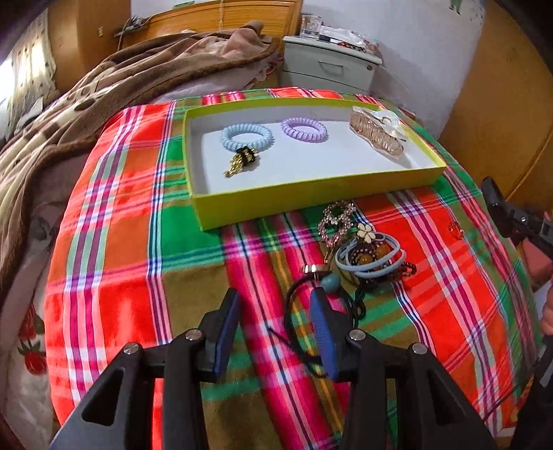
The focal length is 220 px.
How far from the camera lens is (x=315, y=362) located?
10.5 cm

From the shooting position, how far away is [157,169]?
0.604 feet

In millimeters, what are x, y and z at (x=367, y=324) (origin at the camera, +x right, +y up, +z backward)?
(59, -63, -119)

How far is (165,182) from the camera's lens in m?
0.175

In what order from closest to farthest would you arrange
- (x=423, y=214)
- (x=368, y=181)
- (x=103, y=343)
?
(x=103, y=343)
(x=368, y=181)
(x=423, y=214)

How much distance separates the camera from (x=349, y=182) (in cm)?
15.7

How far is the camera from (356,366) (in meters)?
0.062

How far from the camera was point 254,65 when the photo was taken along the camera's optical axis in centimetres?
58.7

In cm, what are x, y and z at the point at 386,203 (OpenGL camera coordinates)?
(10.5, 2.2, -18.8)

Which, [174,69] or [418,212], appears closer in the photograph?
[418,212]

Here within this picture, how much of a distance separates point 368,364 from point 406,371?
0.020 m

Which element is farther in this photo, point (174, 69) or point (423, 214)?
point (174, 69)

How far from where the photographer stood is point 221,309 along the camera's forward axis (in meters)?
0.096

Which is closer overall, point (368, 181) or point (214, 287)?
point (214, 287)

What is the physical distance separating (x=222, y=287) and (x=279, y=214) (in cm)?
7.1

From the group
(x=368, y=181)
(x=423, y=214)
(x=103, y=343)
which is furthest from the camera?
(x=423, y=214)

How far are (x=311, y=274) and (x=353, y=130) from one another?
0.718 ft

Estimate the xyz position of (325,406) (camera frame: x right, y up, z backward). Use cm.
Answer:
(2.8, -10.2, -8.8)

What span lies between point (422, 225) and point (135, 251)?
25.2cm

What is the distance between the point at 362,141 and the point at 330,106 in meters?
0.069

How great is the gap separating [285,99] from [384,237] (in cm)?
20.0

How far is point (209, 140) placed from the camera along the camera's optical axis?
0.711 ft

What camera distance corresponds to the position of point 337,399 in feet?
0.297
